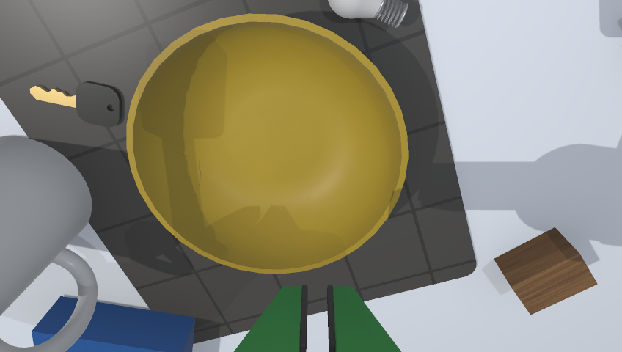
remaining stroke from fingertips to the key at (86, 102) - 11 centimetres
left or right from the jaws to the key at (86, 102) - left
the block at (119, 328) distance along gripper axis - 9 centimetres
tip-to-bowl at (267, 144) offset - left by 3 centimetres / up by 1 centimetre / forward by 11 centimetres
